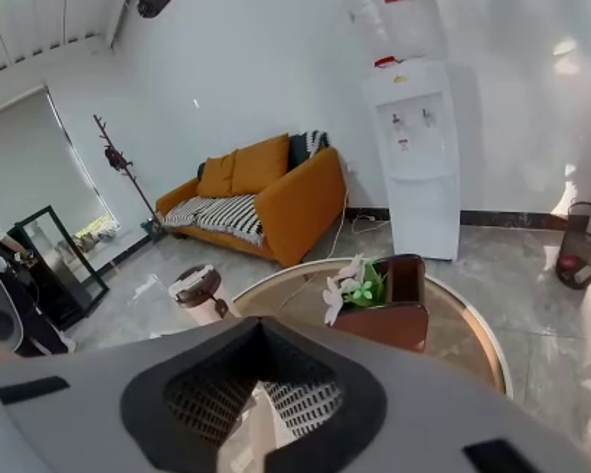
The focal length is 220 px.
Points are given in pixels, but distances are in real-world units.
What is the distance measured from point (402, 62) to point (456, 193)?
0.521 meters

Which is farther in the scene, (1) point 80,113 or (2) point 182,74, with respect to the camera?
(1) point 80,113

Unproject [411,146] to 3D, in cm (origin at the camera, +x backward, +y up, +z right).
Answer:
(-74.7, 32.9, 44.7)

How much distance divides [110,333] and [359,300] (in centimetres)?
185.4

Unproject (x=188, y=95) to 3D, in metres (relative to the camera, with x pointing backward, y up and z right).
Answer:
(-1.600, 1.293, -0.963)

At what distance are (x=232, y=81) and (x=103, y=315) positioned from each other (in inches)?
88.10

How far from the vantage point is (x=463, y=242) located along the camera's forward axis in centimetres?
99.9

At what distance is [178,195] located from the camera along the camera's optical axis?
6.595 ft

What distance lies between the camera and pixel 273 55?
104.1 cm

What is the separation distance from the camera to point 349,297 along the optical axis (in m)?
0.313

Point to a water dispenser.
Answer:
(412, 147)

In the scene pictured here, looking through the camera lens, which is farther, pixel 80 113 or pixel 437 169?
pixel 80 113

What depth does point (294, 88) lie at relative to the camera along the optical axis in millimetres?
1129

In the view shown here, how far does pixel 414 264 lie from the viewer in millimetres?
337

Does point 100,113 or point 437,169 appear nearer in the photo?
point 437,169

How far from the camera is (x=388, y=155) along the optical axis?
0.820 m

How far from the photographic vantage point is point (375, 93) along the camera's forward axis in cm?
68.6

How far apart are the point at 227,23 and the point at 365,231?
5.449 ft

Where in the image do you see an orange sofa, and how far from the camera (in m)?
[261, 198], 0.907 m
